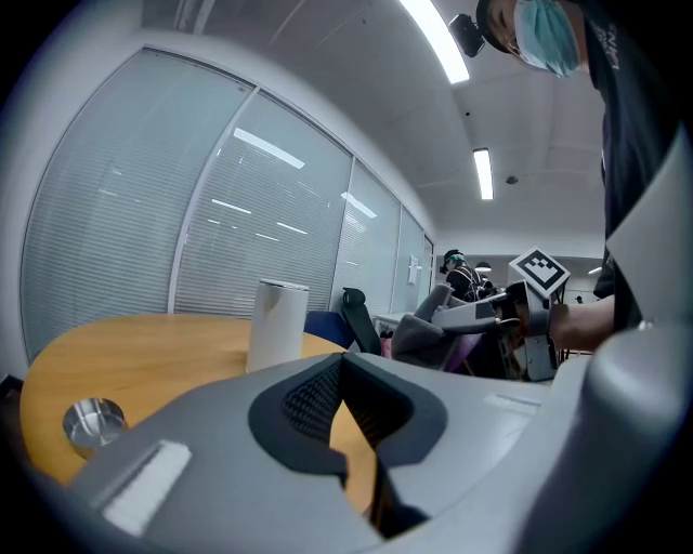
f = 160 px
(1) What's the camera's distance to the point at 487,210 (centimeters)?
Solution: 331.1 cm.
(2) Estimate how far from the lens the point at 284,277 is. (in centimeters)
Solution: 108.4 cm.
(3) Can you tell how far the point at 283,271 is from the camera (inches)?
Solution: 42.3 in.
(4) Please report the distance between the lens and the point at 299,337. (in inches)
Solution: 15.6 in.
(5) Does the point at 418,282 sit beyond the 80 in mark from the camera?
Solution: Yes.
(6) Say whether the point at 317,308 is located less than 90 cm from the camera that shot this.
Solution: No.
